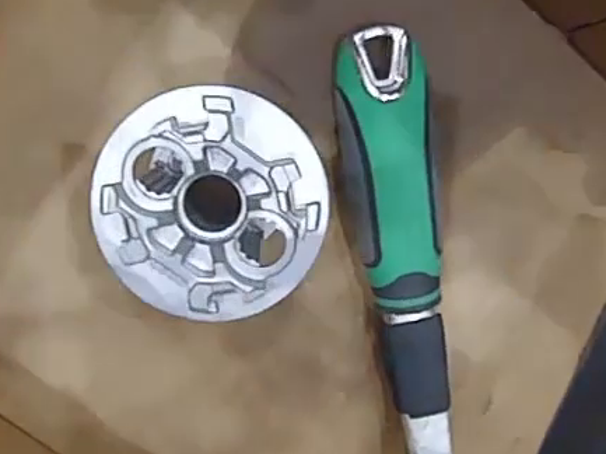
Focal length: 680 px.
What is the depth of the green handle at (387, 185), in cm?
20.4
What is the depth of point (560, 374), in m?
0.24
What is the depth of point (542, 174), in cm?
22.4
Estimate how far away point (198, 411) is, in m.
0.24
